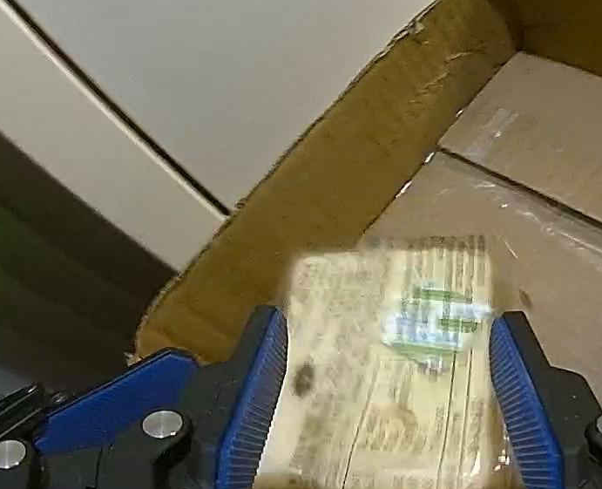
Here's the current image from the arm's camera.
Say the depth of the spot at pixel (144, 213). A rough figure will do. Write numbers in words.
twenty-six centimetres
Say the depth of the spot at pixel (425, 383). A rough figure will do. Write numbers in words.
sixteen centimetres
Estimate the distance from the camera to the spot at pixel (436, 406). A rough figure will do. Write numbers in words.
fifteen centimetres
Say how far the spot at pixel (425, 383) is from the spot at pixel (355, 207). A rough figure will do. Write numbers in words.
eleven centimetres
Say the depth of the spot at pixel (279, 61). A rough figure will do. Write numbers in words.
twenty-seven centimetres
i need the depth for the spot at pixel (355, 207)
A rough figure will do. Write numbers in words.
twenty-five centimetres
